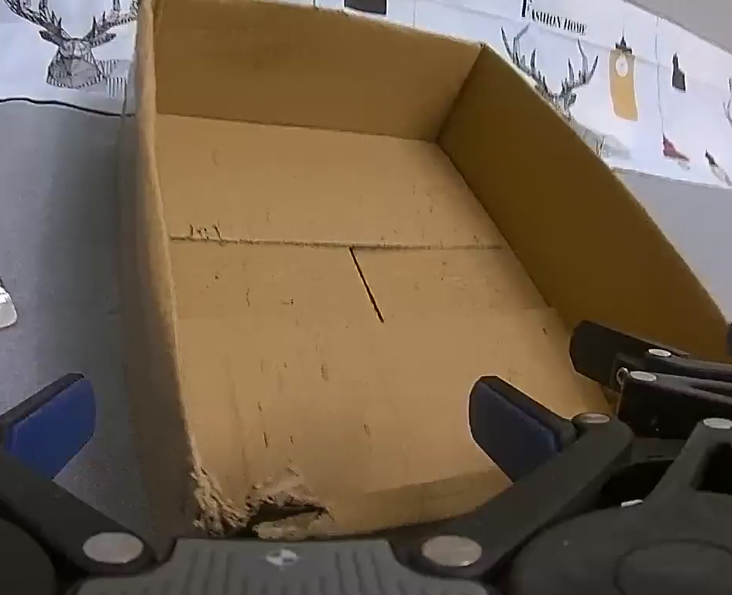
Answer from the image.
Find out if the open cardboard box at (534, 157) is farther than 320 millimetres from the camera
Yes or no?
yes

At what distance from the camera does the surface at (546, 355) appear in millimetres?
372 millimetres

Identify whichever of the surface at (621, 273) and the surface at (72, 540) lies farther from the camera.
the surface at (621, 273)

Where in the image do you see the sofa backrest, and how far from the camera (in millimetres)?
not found

